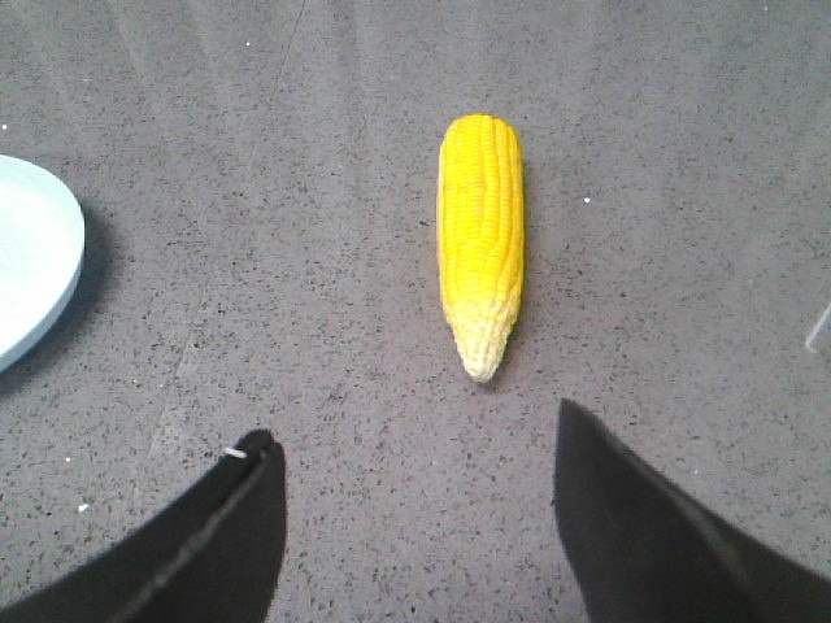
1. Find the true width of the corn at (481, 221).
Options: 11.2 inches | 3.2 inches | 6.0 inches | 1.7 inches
1.7 inches
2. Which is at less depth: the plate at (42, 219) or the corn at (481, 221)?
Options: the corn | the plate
the corn
